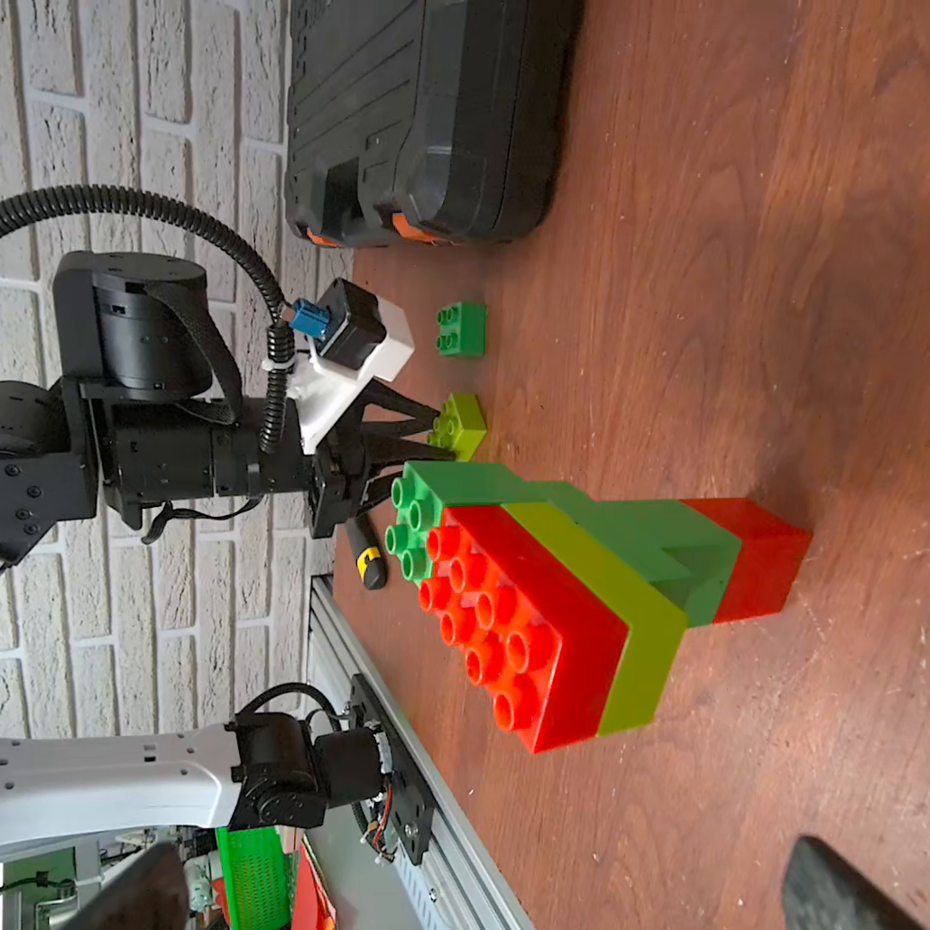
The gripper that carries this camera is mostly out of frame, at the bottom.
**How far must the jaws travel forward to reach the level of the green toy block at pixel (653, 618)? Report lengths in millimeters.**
57 mm forward.

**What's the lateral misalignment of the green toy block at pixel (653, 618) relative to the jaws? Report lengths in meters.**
Around 0.038 m right.

